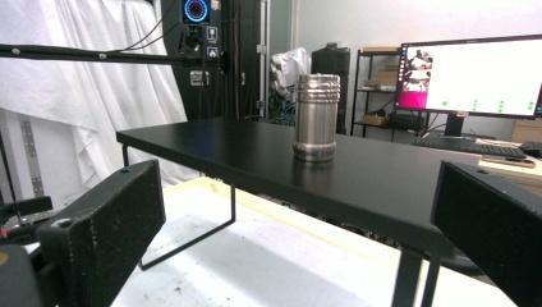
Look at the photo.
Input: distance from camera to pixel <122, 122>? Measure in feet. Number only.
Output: 5.8
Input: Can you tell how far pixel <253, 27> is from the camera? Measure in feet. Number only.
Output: 8.2
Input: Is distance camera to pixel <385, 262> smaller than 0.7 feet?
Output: No.
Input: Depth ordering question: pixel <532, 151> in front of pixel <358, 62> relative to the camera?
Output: Yes.
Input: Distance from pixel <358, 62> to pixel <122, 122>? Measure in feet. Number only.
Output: 7.7
